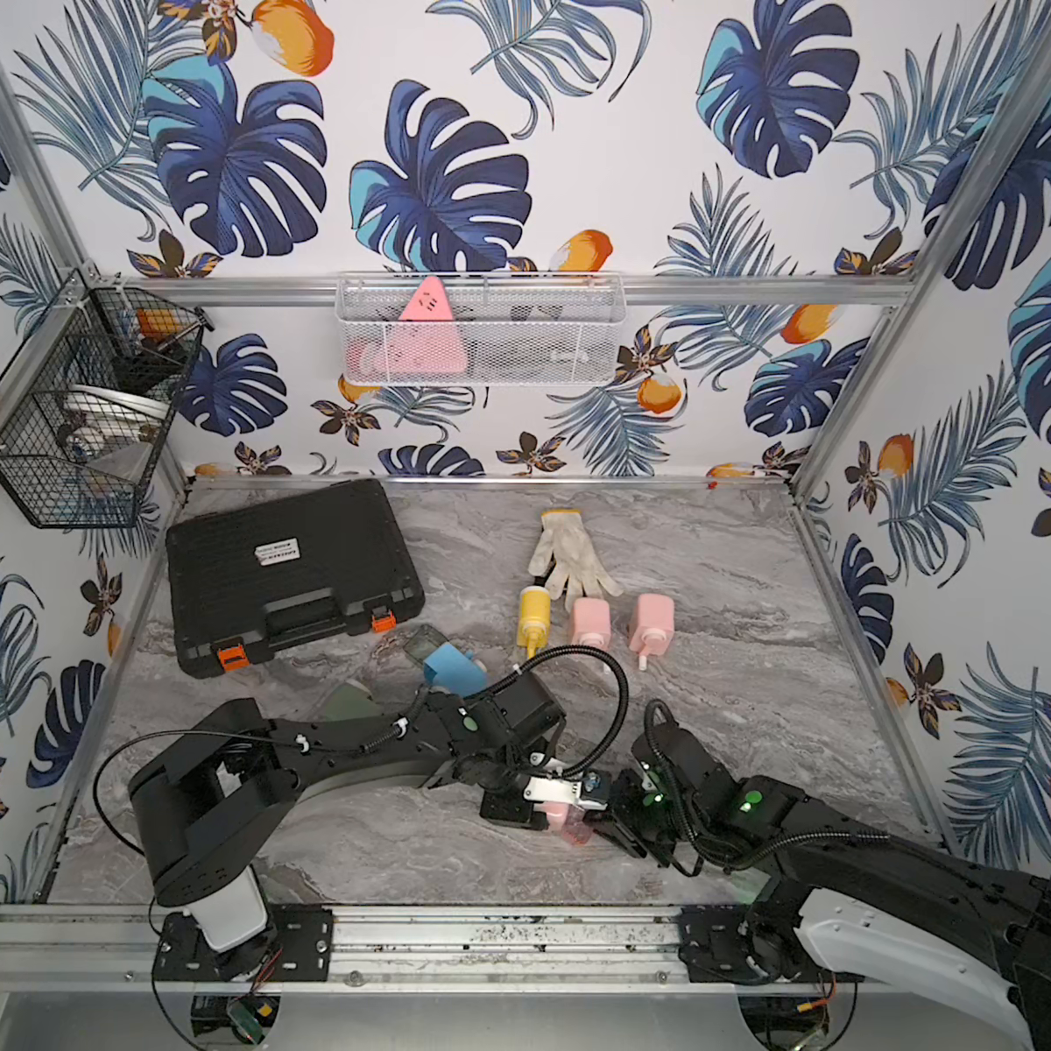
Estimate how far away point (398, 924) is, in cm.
78.5
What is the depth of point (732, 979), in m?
0.736
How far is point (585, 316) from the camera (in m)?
0.966
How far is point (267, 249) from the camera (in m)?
0.924
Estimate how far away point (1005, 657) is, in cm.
81.3
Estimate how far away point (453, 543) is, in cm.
115.6
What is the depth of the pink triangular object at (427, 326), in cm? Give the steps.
Actual size ~ 13.6 cm
Edges: (427, 276), (427, 376)
Size in pixels = 376 - 276 = 100 px
Focal length ~ 650 px
Depth = focal length * actual size / size in pixels = 650 * 13.6 / 100 = 88.4 cm
